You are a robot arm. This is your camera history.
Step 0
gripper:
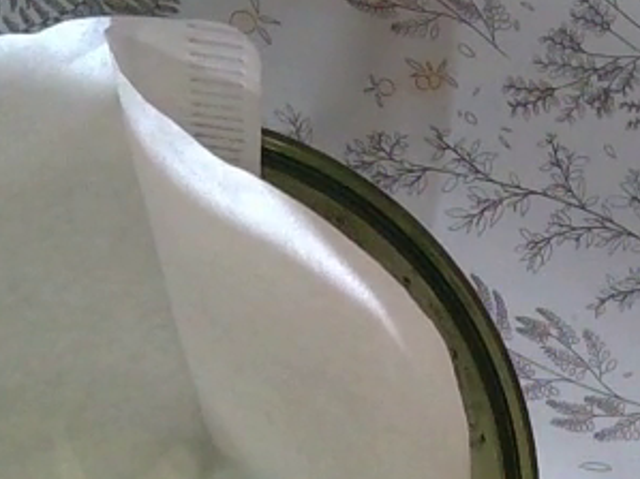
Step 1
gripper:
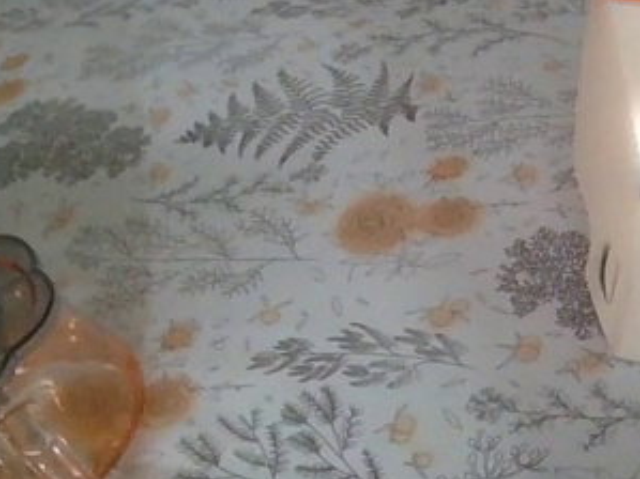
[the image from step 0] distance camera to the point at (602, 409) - 10.9 in
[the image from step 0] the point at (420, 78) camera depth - 11.2 in
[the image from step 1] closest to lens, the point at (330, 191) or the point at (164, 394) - the point at (164, 394)
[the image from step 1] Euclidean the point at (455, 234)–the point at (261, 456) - 6.0 in
